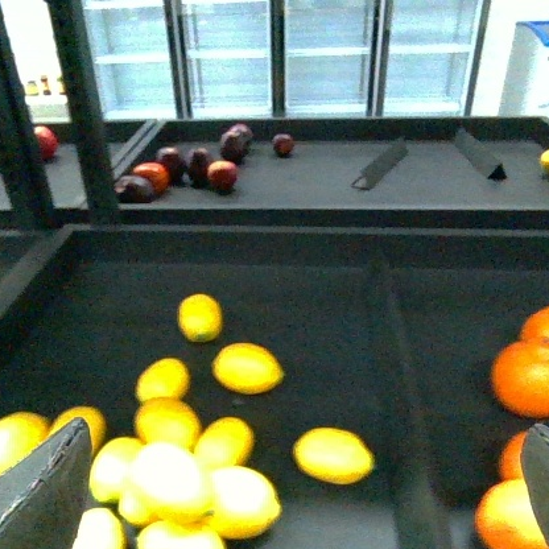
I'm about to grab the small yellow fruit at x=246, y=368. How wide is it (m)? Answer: 0.091
